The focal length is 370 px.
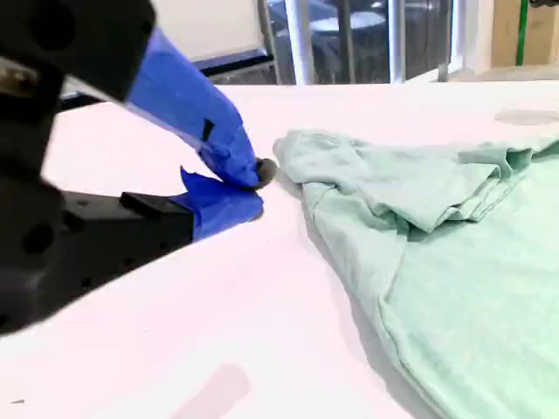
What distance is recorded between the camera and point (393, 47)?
2.340 meters

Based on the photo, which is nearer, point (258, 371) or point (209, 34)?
point (258, 371)

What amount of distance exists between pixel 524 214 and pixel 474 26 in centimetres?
280.9

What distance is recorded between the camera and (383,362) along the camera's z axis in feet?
0.464

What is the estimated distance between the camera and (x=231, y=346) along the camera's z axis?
15.7cm

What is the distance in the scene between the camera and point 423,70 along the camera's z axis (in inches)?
101.08

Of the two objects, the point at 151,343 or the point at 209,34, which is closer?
the point at 151,343

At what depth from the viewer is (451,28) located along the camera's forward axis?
2570 mm

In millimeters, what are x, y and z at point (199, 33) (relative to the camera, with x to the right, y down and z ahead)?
(-304, -568, 1171)

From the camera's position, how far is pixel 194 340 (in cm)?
16.3

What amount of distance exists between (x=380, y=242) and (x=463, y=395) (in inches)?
3.48

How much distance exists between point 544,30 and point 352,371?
9.524 ft

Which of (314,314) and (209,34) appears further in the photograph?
(209,34)

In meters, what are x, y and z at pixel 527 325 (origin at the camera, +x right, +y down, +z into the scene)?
(0.087, 0.052, 0.147)

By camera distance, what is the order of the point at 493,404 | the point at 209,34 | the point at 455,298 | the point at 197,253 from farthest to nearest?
the point at 209,34
the point at 197,253
the point at 455,298
the point at 493,404

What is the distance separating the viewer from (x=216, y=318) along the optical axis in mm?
174

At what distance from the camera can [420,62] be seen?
8.274ft

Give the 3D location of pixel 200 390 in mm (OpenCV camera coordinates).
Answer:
(-36, 75, 139)

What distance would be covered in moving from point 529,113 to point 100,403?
18.79 inches

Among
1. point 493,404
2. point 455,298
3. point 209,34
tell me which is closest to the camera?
point 493,404

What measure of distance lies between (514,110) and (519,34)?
2.539 meters

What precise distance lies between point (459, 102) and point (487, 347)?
17.91 inches

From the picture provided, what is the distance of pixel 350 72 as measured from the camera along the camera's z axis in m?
2.248
